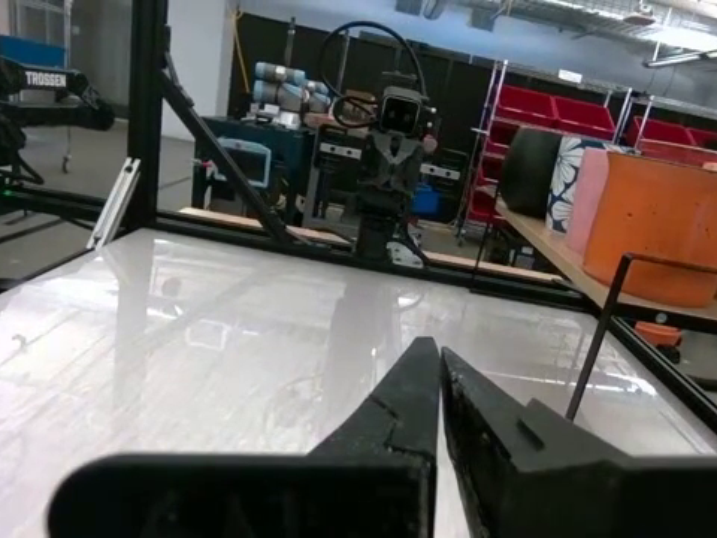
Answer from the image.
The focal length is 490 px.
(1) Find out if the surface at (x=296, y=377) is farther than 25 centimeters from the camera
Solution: Yes.
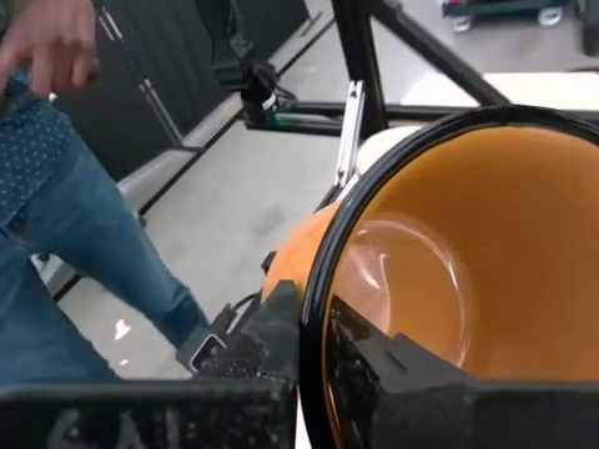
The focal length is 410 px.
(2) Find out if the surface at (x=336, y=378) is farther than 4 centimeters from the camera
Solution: Yes.
